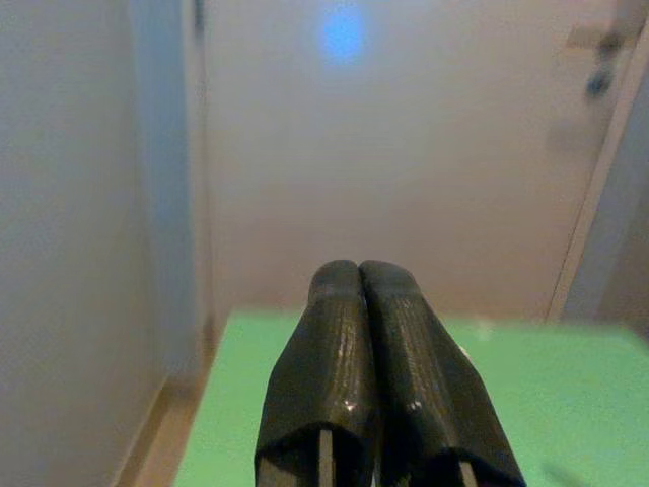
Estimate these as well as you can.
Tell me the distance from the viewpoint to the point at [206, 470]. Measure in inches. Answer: Around 13.6 inches.
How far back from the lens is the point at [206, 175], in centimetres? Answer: About 85.7 centimetres from the camera.
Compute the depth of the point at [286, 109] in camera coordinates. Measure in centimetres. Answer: The camera is 82.6 centimetres from the point at [286, 109].
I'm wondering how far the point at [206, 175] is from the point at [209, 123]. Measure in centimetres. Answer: About 10.5 centimetres.
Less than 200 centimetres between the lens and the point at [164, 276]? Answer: Yes
